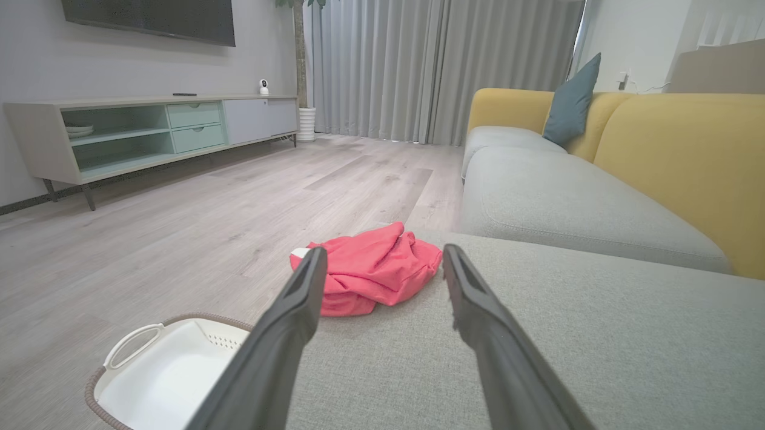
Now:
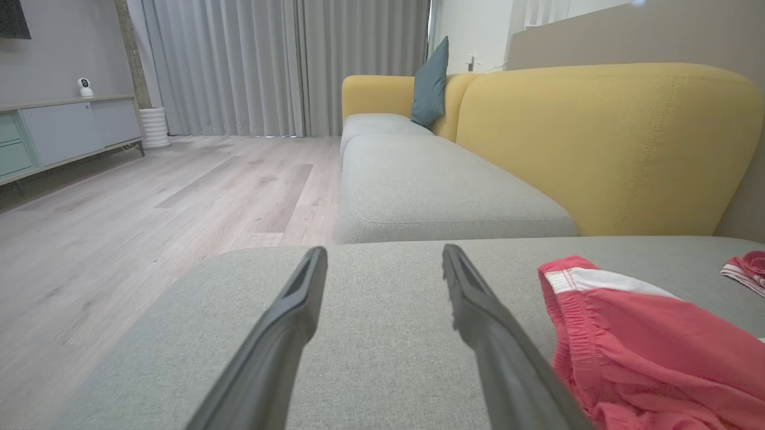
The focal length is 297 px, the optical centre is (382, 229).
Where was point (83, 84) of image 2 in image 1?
[263, 84]
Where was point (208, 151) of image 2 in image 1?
[343, 148]
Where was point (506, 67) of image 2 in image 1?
[667, 89]
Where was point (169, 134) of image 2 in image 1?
[315, 130]
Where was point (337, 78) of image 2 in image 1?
[469, 90]
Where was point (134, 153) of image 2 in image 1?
[288, 143]
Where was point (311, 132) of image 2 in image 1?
[433, 140]
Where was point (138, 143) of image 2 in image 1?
[293, 136]
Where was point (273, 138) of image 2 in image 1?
[398, 143]
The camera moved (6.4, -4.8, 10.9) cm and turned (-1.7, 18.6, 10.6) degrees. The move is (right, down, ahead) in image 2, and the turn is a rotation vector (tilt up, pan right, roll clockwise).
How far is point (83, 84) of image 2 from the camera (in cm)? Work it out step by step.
In image 1: (263, 84)
Lens distortion: too large to triangulate
Depth by eye ≈ 216.6 cm
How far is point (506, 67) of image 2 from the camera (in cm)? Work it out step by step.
In image 1: (667, 89)
Lens distortion: too large to triangulate
Depth by eye ≈ 169.3 cm
